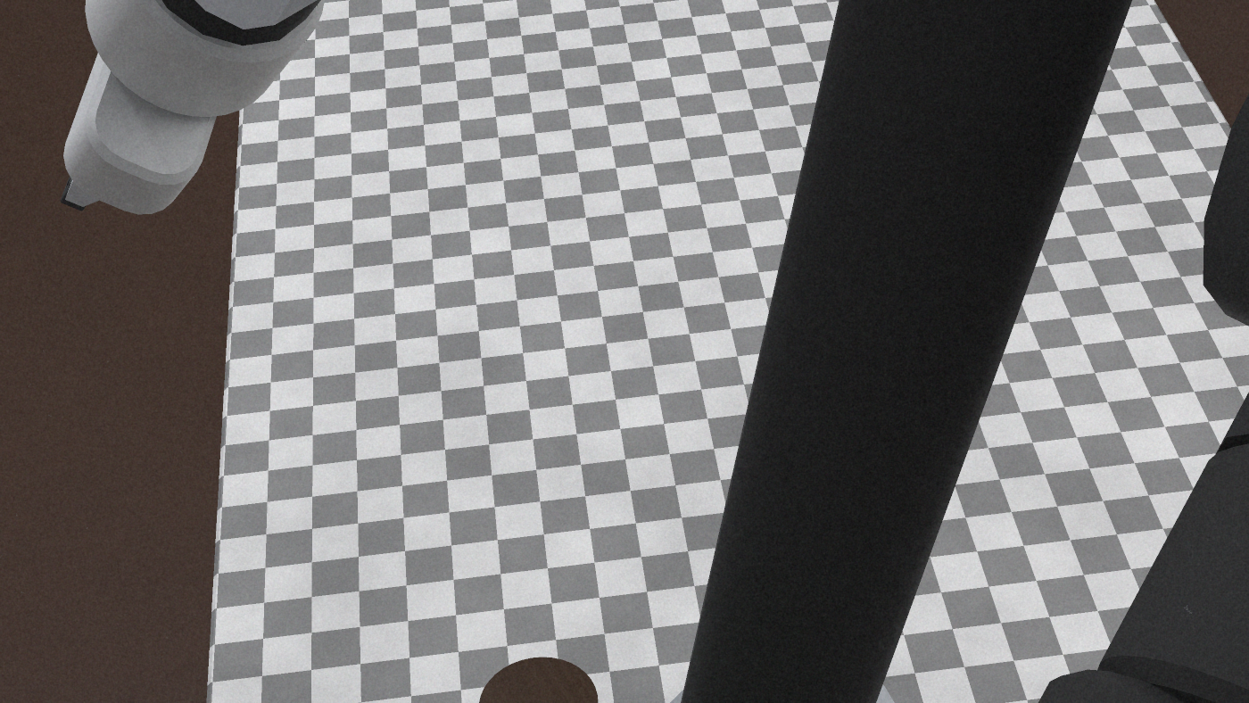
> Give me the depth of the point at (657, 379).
Approximately 1.041 m.
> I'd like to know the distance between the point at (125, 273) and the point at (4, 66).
0.511 m or so.
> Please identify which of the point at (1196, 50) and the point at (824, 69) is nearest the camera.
the point at (824, 69)
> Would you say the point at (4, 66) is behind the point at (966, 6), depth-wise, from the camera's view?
Yep
